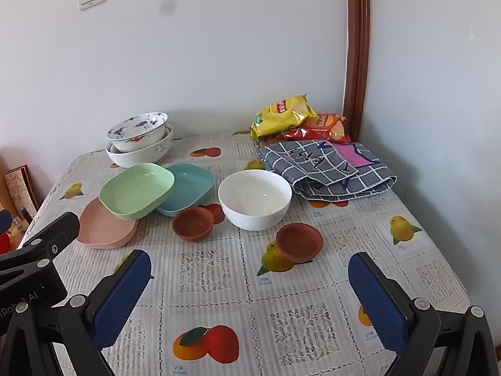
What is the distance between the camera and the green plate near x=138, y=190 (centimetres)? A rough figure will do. 44 cm.
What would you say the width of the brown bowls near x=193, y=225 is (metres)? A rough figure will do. 0.07 m.
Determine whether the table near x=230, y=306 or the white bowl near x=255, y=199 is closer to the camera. The table.
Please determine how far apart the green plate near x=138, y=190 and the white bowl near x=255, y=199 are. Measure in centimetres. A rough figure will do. 24 cm.
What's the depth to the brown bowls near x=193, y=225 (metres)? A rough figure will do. 0.39 m.
